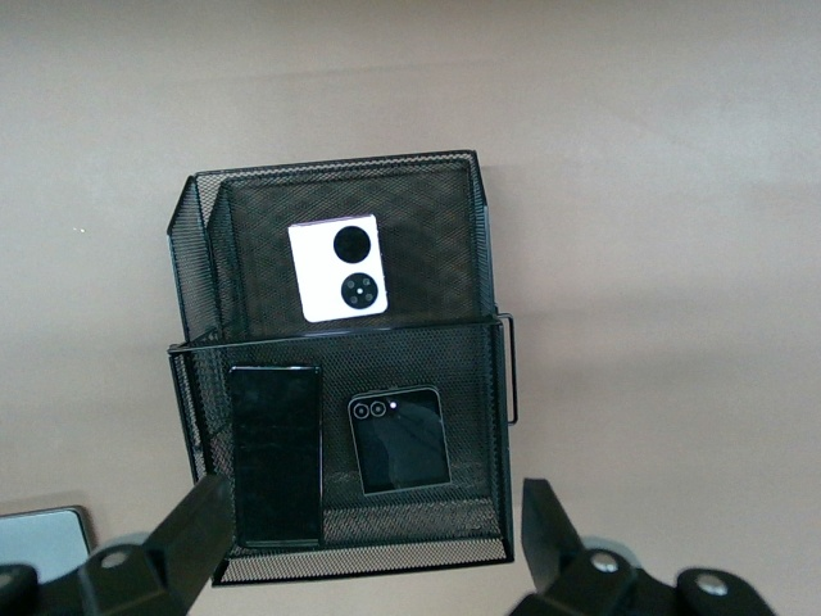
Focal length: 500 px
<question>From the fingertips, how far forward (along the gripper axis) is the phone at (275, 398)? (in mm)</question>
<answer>That'd be 221 mm.</answer>
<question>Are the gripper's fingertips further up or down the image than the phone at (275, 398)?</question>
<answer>In the image, the gripper's fingertips appear further down.</answer>
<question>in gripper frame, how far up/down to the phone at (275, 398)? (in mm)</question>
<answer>You'd move 35 mm down.</answer>
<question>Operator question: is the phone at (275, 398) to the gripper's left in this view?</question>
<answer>yep</answer>
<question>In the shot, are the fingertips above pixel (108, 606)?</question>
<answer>Yep.</answer>
